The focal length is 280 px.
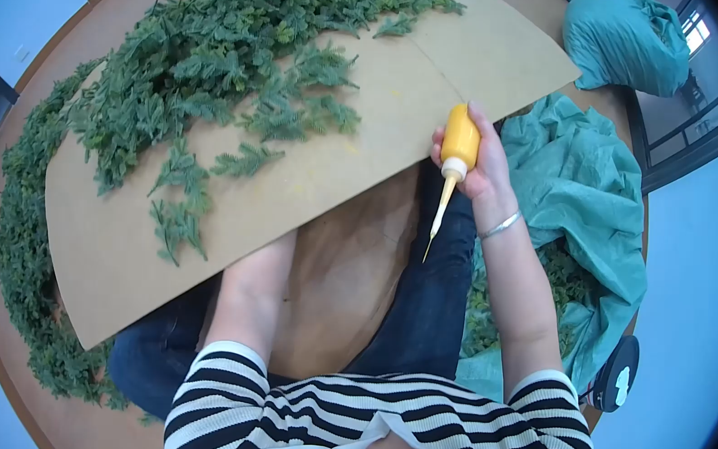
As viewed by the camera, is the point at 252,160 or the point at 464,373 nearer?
the point at 252,160

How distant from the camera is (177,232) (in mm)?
293

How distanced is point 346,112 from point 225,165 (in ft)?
0.541

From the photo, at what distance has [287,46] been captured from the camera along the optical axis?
35.1cm

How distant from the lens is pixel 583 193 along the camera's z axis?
0.463 metres

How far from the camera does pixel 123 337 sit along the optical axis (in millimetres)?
280

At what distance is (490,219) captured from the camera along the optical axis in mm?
304

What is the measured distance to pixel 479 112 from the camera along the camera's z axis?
11.79 inches

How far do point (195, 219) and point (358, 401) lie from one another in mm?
277

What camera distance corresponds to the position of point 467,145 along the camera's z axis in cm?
31.2

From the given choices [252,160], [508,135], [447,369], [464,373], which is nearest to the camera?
[252,160]

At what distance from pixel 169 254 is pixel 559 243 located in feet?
2.707

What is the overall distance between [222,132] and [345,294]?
398 mm

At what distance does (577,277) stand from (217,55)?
0.874 m

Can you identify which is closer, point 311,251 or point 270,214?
point 270,214

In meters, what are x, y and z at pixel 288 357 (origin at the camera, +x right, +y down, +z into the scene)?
(-0.145, 0.283, 0.531)

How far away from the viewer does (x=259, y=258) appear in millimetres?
323

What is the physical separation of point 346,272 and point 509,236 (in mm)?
369

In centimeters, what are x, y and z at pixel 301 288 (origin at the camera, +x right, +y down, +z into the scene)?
(-12.0, 13.6, 57.0)

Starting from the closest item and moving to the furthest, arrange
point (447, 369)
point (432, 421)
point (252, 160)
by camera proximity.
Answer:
point (432, 421) < point (252, 160) < point (447, 369)

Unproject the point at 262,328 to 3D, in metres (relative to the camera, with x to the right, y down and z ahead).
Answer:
(-0.104, 0.115, 0.278)

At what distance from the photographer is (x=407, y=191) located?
64.7 centimetres

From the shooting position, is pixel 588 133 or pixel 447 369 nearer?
pixel 447 369
